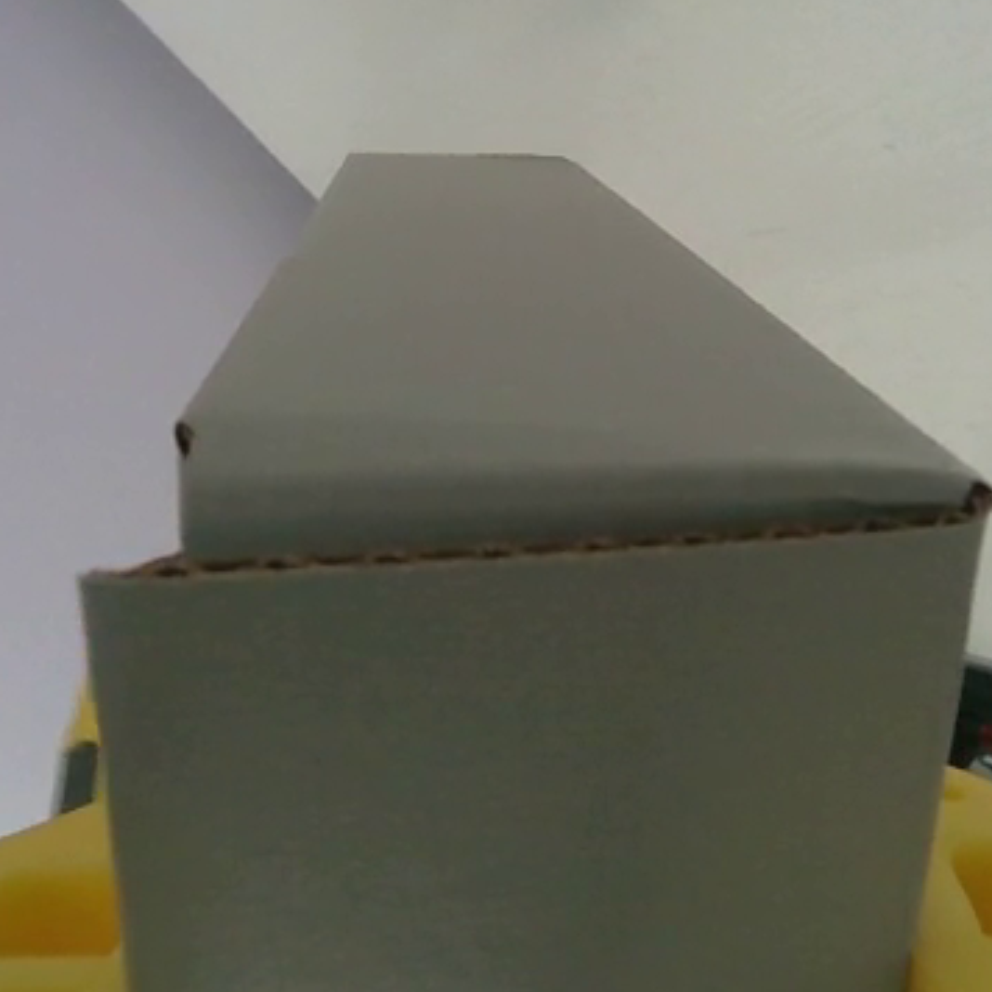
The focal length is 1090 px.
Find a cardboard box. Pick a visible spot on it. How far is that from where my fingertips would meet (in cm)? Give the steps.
Where the fingertips would meet: at (538, 802), depth ≈ 9.4 cm
Cardboard box: at (525, 698), depth ≈ 4.9 cm
Forward = object depth - fingertip depth = 4.9 - 9.4 = -4.5 cm
Right of the fingertips ≈ -0.1 cm
Down from the fingertips ≈ -2.2 cm
Straight-line distance = √(forward² + right² + down²) = √((-4.5)² + (-0.1)² + (-2.2)²) = 5.0 cm
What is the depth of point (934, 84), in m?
0.255
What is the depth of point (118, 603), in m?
0.046
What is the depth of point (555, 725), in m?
0.050
